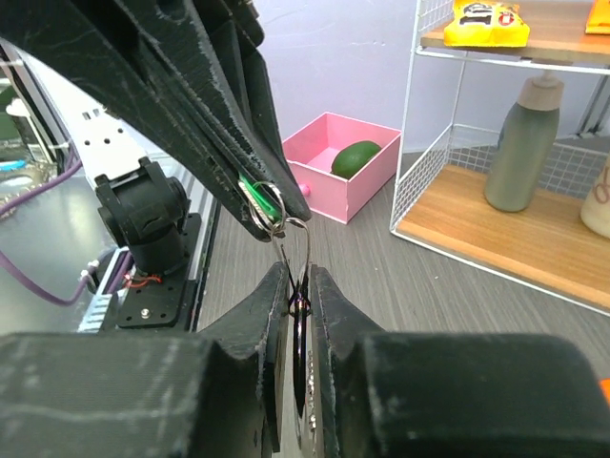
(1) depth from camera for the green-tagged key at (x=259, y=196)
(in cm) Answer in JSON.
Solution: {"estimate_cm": 12.7}
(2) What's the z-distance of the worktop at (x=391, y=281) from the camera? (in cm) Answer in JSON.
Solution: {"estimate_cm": 45.0}
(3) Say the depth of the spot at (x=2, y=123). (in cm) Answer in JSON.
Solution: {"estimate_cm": 68.0}
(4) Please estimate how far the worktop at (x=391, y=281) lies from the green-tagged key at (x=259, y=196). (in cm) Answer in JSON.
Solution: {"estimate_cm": 35.2}
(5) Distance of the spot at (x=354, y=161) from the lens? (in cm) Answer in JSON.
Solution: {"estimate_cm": 55.2}
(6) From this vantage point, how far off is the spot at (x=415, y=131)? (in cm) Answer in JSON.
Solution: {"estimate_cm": 69.9}
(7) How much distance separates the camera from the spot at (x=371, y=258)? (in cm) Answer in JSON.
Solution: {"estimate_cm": 48.3}
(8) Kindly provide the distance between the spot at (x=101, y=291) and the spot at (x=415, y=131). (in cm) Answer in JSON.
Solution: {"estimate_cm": 58.0}
